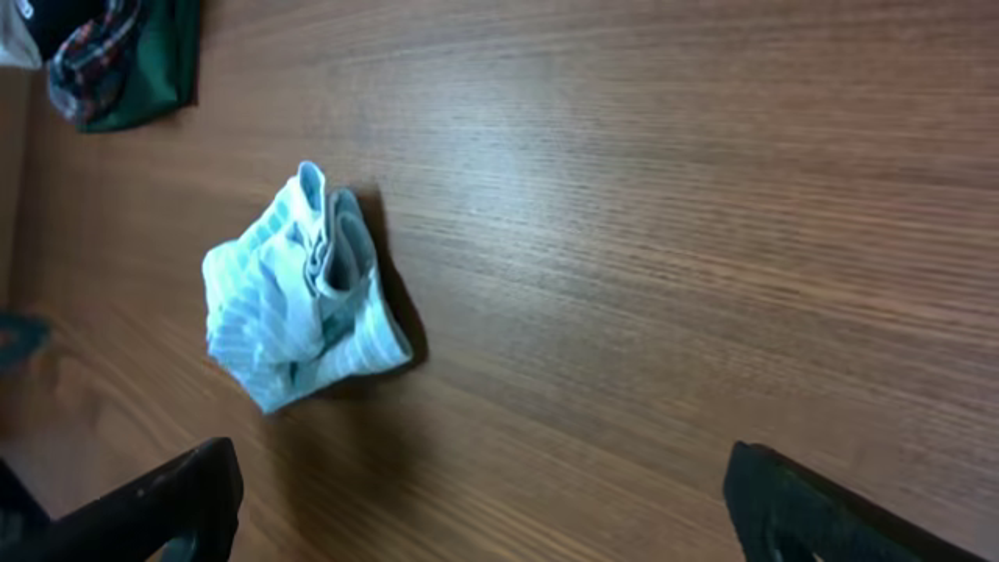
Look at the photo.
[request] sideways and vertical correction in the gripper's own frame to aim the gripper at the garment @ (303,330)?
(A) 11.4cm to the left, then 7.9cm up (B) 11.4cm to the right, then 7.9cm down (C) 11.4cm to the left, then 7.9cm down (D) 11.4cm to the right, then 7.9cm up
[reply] C
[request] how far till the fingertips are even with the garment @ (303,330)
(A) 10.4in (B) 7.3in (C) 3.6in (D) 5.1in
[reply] B
